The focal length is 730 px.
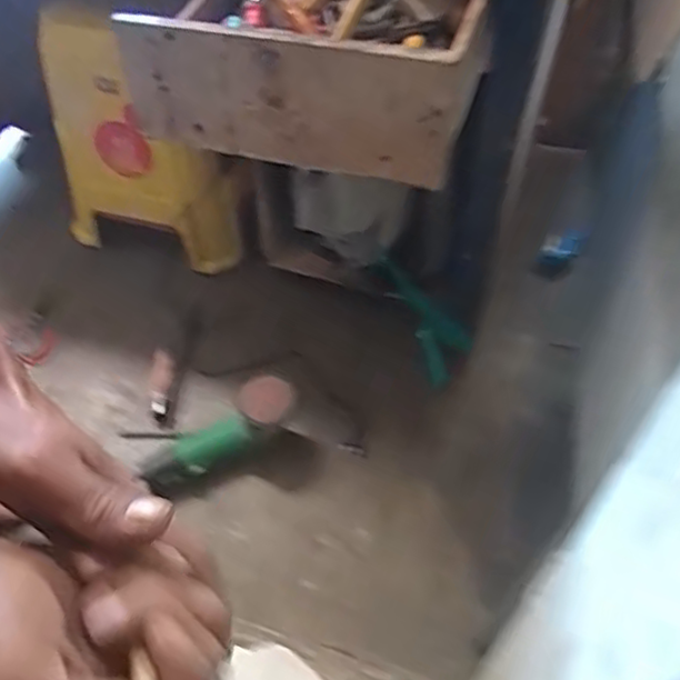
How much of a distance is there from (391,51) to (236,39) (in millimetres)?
153

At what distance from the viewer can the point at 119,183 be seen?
128.0 cm

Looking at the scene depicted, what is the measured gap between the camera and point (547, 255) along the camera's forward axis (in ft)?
4.685

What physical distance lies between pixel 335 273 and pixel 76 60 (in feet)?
1.850

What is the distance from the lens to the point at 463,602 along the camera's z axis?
1.061m

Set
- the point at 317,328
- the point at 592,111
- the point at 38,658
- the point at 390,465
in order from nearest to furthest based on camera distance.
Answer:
the point at 38,658 → the point at 390,465 → the point at 317,328 → the point at 592,111

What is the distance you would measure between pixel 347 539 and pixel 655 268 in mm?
594

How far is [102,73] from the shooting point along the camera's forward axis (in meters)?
1.131

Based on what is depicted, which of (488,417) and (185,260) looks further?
(185,260)

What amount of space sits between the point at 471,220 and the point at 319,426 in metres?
0.405

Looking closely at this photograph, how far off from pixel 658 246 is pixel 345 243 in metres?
0.458

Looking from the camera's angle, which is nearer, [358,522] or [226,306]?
[358,522]

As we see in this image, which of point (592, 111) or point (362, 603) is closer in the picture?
point (362, 603)

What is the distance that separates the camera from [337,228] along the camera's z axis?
1183 mm

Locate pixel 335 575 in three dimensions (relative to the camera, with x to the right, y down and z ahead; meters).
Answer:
(-0.009, 0.342, 1.083)

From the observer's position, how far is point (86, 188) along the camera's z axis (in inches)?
51.76

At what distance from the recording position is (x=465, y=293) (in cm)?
120.7

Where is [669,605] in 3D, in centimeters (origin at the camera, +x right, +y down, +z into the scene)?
(14.9, 12.0, 35.2)

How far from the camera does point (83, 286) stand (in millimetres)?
1412

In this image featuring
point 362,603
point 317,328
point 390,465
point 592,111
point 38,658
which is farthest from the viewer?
point 592,111

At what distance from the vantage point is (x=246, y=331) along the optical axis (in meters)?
1.337

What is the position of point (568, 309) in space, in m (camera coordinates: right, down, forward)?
(0.386, -0.053, 1.274)

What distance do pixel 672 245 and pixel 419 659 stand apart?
66.3cm
